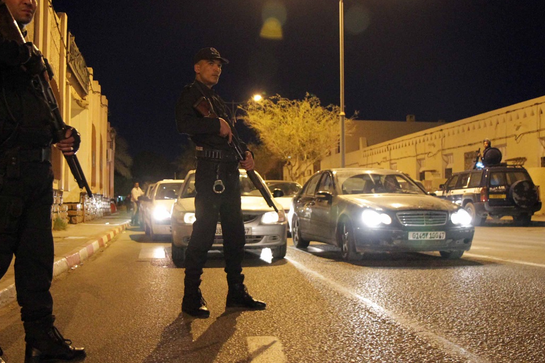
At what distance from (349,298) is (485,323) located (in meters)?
1.49

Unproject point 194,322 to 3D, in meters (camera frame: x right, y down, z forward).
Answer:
(-0.62, 1.13, 5.17)

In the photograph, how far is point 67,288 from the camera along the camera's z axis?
24.5ft

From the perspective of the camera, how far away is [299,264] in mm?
9220

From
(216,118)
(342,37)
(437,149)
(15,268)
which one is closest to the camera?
(15,268)

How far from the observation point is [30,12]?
3.93 m

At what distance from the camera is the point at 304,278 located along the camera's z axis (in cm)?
763

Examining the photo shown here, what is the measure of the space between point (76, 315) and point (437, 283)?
12.2 feet

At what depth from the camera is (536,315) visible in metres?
5.14

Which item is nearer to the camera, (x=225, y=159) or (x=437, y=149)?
(x=225, y=159)

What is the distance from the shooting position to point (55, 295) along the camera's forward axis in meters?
6.87

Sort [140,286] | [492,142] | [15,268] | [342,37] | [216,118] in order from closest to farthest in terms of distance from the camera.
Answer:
[15,268] < [216,118] < [140,286] < [342,37] < [492,142]

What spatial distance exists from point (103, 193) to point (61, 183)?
16859 millimetres

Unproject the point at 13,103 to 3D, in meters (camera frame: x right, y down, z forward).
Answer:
(-1.50, -0.45, 3.70)

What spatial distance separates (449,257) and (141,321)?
5605 mm

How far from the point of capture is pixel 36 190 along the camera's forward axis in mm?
3783

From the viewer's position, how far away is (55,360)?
3900 millimetres

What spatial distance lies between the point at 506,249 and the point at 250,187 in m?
4.61

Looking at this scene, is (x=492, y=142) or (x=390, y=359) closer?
(x=390, y=359)

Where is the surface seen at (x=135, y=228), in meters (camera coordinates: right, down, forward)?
(-4.97, 1.72, 23.30)

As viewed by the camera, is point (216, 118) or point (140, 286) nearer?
point (216, 118)

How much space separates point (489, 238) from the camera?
1417 cm

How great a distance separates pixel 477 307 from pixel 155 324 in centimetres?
268
